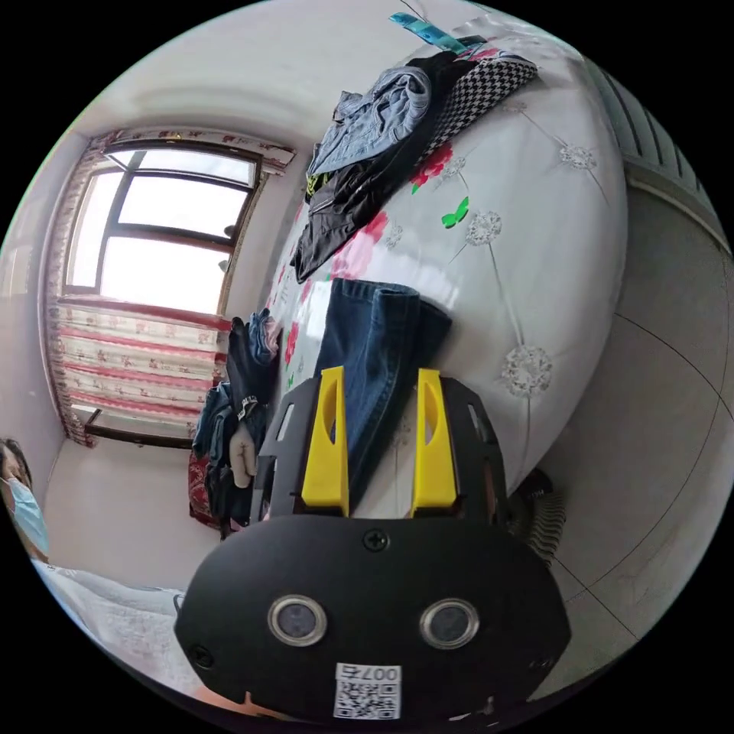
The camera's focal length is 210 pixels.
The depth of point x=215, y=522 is 128 cm.
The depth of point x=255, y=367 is 65 cm.
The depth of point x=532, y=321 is 10 cm.
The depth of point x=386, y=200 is 26 cm.
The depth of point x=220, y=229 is 127 cm.
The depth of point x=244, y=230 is 126 cm.
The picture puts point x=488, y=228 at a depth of 12 cm.
